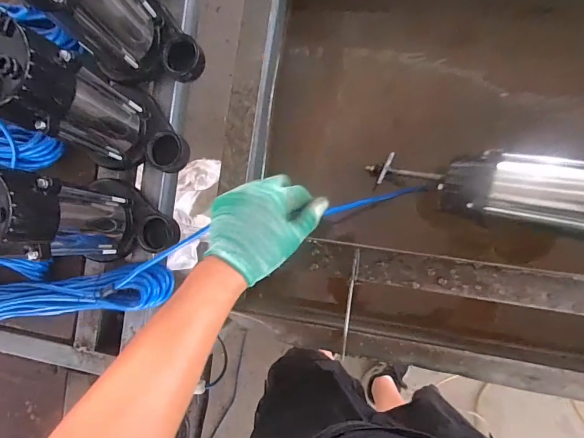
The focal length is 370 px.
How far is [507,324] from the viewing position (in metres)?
0.732

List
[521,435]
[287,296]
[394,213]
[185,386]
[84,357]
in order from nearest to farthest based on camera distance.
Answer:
[185,386] < [84,357] < [287,296] < [394,213] < [521,435]

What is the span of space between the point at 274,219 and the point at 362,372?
1.000 m

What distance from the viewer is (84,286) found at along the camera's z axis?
0.509 m

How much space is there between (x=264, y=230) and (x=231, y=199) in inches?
2.08

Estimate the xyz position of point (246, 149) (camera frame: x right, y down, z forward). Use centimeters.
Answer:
(-6.9, -9.8, 54.5)

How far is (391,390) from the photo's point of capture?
1119 millimetres

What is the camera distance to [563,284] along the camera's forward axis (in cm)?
49.2

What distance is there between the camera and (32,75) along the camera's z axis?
0.332m

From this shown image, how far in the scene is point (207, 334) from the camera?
352 millimetres

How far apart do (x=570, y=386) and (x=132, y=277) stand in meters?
0.588

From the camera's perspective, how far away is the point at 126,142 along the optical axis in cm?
50.8

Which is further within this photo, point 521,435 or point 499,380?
point 521,435

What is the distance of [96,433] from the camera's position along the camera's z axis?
27.0 cm

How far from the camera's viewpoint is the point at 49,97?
0.353 meters

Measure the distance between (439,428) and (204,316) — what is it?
0.471m

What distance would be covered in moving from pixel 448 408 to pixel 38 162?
0.802 metres

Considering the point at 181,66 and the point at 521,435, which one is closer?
the point at 181,66

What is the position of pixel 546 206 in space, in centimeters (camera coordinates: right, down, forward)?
(30.5, -1.2, 48.7)

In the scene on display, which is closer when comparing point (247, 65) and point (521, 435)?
point (247, 65)

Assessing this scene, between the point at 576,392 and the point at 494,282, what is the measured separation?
17.0cm

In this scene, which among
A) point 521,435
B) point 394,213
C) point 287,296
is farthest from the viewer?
point 521,435

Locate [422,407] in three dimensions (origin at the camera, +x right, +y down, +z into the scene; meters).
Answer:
(0.225, 0.331, 0.650)
